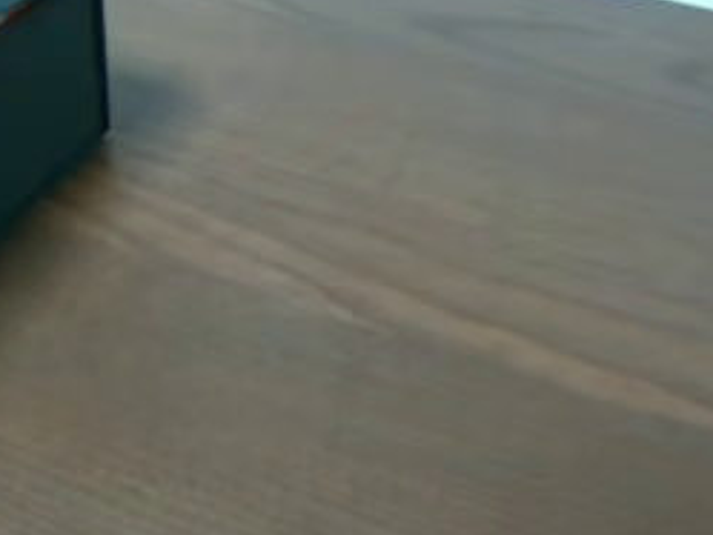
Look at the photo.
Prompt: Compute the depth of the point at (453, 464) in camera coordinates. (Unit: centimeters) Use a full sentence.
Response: Looking through the camera, the point at (453, 464) is about 30.0 centimeters away.

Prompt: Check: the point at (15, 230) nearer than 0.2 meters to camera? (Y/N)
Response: N

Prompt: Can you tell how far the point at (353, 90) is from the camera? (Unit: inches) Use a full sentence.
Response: Seen from the camera, the point at (353, 90) lies at a depth of 18.2 inches.

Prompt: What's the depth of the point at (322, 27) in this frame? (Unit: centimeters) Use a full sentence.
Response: The z-distance from the camera to the point at (322, 27) is 50.9 centimeters.

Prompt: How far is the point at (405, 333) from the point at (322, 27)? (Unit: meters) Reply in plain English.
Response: Straight-line distance, the point at (405, 333) to the point at (322, 27): 0.232 meters.

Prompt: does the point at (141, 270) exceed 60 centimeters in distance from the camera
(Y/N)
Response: N

